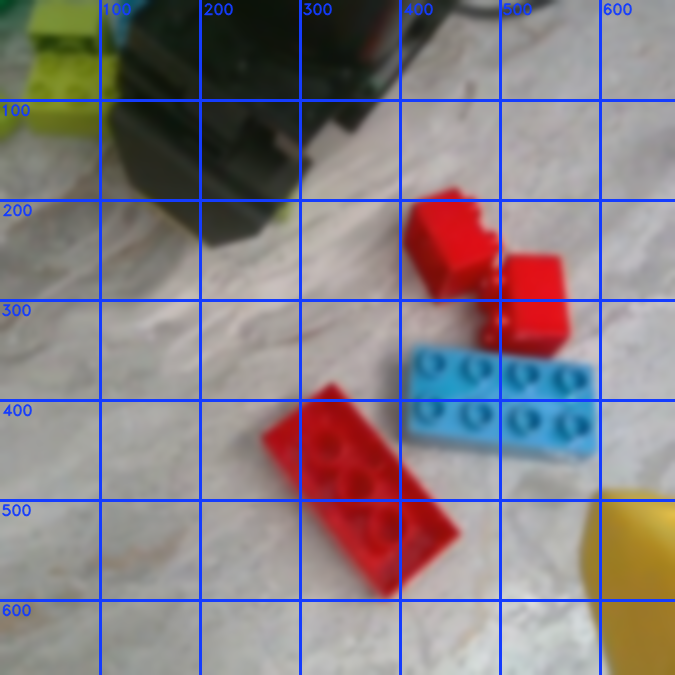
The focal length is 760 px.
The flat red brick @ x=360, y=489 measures 3.2 cm across.
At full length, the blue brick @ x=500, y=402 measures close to 6.5 cm.
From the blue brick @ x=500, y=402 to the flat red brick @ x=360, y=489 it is 5.7 cm.
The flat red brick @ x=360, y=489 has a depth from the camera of 24.8 cm.
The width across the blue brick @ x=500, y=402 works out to 3.4 cm.
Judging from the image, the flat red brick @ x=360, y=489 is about 6.4 cm long.
